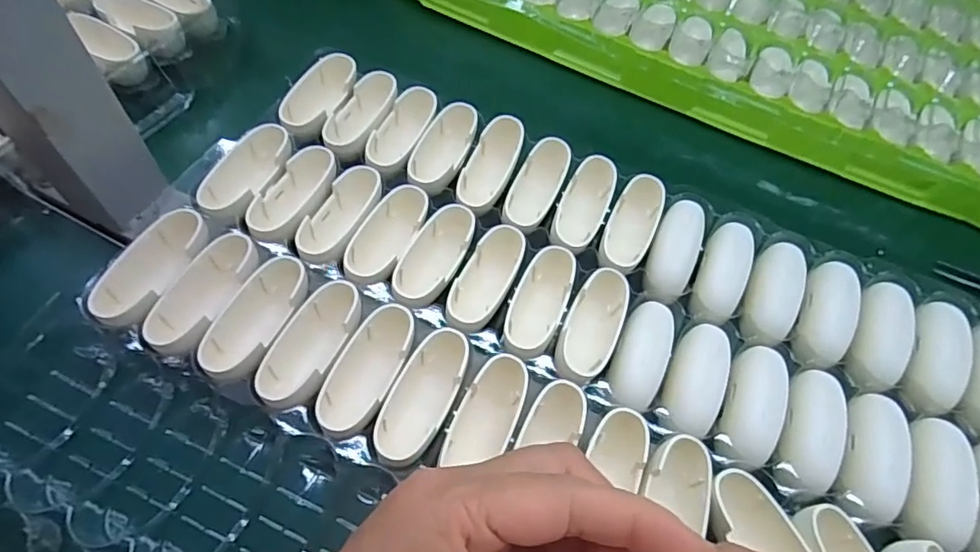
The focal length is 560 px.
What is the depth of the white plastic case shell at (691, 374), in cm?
29.4
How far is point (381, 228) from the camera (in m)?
0.307
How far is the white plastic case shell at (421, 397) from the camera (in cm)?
27.3
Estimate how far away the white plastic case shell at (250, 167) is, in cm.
32.9
